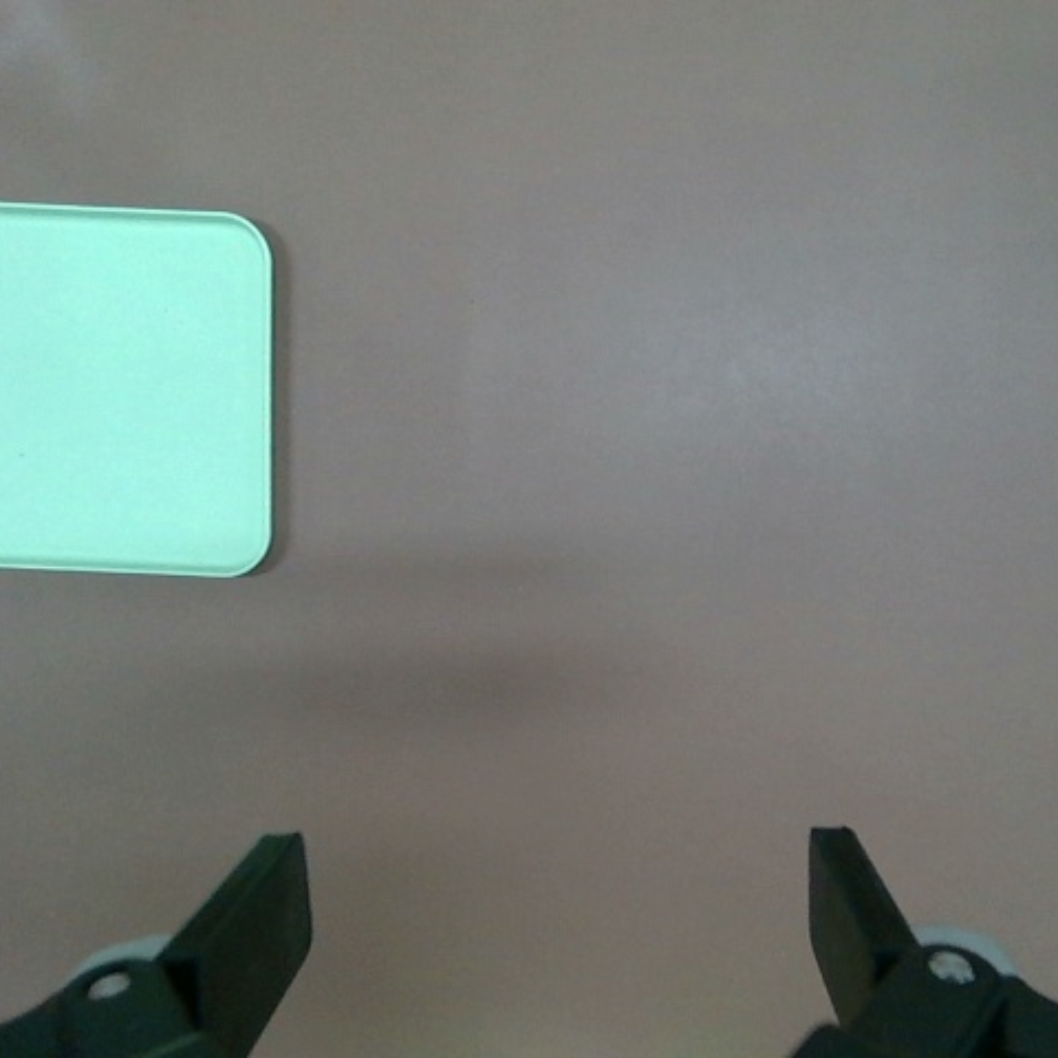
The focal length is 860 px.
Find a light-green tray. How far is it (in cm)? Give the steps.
Location: (89, 347)
Endpoints: (86, 569), (89, 207)
Size in pixels = √((89 − 86)² + (569 − 207)²) = 362 px
Actual size ≈ 26.8 cm
Distance from the camera = focal length × actual size / size in pixels = 860 × 26.8 / 362 = 63.7 cm
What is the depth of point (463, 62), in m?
0.61
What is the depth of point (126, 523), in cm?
64.3
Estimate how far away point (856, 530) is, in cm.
64.3
